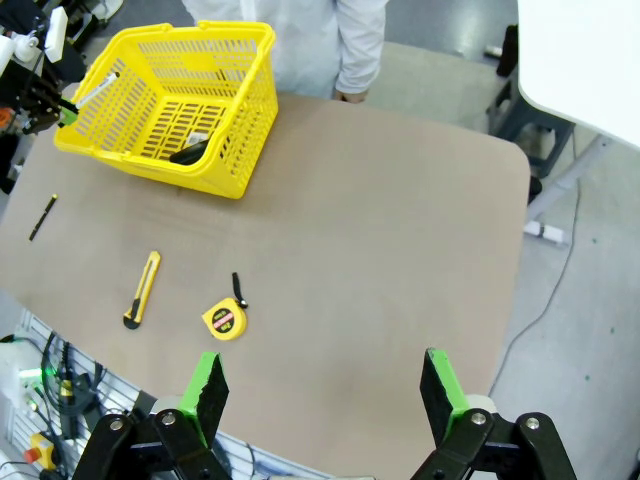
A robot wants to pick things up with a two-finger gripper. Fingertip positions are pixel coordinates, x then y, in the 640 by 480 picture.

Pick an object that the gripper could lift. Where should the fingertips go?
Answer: [[228, 346], [235, 292]]

